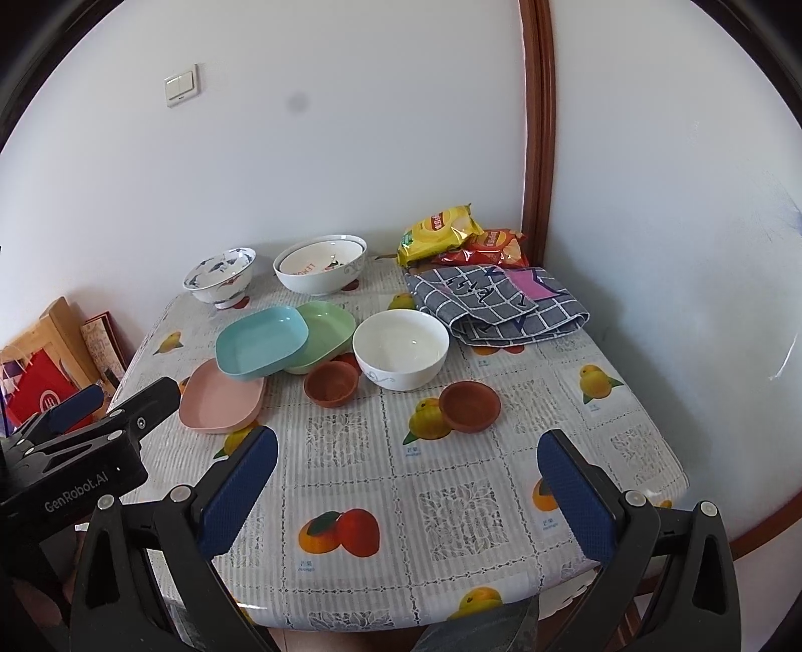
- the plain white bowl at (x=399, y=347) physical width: 11.9 centimeters
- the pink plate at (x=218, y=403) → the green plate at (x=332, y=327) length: 22.6 centimeters
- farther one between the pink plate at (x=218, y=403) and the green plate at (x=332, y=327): the green plate
